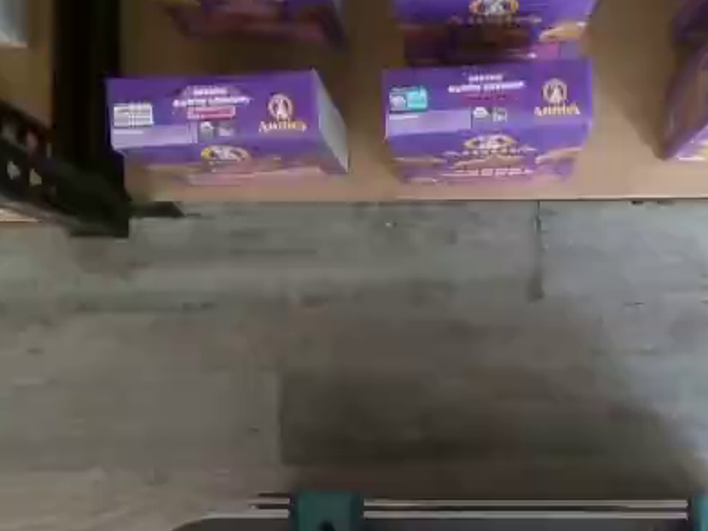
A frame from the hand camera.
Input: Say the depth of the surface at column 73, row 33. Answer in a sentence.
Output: I'd say 91.4 centimetres.
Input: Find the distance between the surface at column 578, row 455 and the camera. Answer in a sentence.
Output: It's roughly 97.3 centimetres from the lens.
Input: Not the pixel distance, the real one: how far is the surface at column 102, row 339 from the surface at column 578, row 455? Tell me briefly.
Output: Close to 45.3 centimetres.
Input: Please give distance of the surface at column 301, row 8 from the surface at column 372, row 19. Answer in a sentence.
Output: I'd say 11.7 centimetres.
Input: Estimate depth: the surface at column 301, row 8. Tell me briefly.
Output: Estimated at 83.6 centimetres.
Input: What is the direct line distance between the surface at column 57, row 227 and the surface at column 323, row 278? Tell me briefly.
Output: Just about 25.2 centimetres.
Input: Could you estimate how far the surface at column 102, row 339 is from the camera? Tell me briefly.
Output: Roughly 103.6 centimetres from the viewpoint.
